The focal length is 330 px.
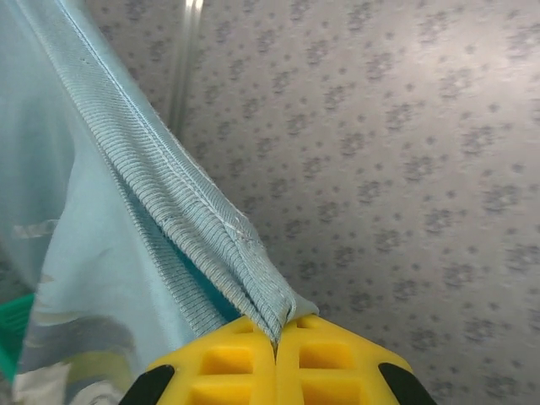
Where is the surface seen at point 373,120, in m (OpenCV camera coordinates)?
(0.167, -0.135, 0.537)

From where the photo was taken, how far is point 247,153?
27.43 inches

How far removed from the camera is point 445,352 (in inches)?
20.68

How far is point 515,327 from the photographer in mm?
466

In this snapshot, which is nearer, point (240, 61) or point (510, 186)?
point (510, 186)

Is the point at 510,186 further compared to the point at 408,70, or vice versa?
the point at 408,70

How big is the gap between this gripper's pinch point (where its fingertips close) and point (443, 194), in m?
0.48

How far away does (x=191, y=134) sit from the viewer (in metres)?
0.79

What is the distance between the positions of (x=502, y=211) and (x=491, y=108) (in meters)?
0.14

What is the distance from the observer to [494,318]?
478 millimetres

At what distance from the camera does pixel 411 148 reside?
51.0cm

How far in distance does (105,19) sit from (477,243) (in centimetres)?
72.7

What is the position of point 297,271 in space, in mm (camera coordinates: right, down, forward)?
(53, 139, 669)

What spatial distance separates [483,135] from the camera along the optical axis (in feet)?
1.49

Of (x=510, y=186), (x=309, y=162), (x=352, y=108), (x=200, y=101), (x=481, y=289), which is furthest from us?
(x=200, y=101)

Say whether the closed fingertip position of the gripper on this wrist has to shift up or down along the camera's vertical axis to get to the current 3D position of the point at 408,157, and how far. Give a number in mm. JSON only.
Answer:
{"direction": "up", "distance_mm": 107}

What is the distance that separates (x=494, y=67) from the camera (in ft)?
1.43

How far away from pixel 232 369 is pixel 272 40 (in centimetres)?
64.7

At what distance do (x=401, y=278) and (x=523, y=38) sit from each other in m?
0.38

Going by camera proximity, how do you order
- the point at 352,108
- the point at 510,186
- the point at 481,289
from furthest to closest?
1. the point at 352,108
2. the point at 481,289
3. the point at 510,186

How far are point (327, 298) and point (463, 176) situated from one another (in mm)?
324

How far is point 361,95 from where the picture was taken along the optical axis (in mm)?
541

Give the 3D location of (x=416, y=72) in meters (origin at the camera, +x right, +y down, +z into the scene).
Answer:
(0.217, -0.195, 0.489)

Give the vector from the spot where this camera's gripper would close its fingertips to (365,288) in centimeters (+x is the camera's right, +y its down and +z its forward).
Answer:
(16.9, 11.9, 49.6)

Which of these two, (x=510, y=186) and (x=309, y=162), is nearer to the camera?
(x=510, y=186)

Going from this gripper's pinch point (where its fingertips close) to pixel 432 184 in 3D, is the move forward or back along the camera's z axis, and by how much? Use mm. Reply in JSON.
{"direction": "forward", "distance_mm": 407}

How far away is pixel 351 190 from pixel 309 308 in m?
0.51
